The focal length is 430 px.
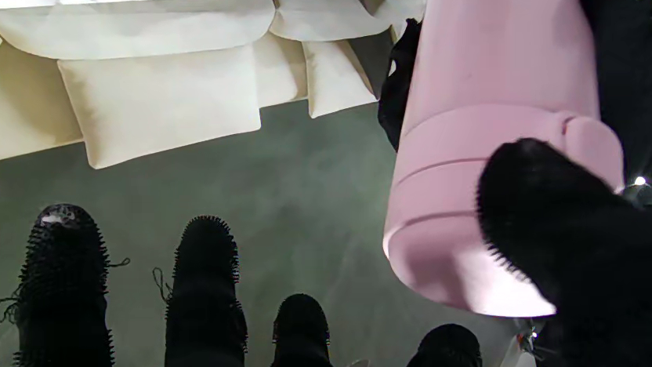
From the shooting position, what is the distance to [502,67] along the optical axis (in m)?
0.137

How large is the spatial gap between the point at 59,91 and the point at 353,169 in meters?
0.585

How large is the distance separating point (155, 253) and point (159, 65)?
28.3cm

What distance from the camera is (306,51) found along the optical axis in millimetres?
842

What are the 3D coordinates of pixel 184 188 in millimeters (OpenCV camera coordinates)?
(-225, 8, 664)

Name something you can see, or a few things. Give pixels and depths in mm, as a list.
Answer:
- thermos [498, 51]: 140 mm

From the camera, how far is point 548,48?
0.459 feet

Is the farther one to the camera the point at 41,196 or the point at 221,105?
the point at 221,105

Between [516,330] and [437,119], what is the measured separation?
4.391ft

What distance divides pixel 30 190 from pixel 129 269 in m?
0.168

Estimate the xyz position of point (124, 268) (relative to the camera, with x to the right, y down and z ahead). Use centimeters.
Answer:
(-28.4, 12.0, 58.4)

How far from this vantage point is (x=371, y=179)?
3.230 ft

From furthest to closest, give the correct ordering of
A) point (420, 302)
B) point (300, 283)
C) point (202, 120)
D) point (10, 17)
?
point (420, 302), point (300, 283), point (202, 120), point (10, 17)

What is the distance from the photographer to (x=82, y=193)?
0.543 metres

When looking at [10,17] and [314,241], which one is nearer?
[10,17]

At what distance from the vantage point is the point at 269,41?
782mm

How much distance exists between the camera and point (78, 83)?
547 millimetres

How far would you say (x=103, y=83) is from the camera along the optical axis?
0.571m
